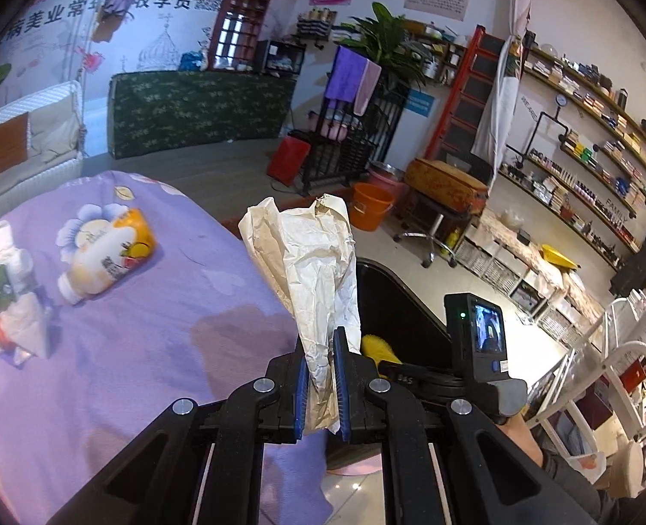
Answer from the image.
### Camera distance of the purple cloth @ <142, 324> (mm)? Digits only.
201

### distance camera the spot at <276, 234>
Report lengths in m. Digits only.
0.119

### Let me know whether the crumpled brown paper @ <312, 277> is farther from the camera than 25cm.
No.

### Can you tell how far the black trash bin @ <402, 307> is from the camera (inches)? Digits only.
16.5

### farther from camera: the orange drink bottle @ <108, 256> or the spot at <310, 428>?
orange drink bottle @ <108, 256>

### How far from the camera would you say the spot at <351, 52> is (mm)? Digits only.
1123

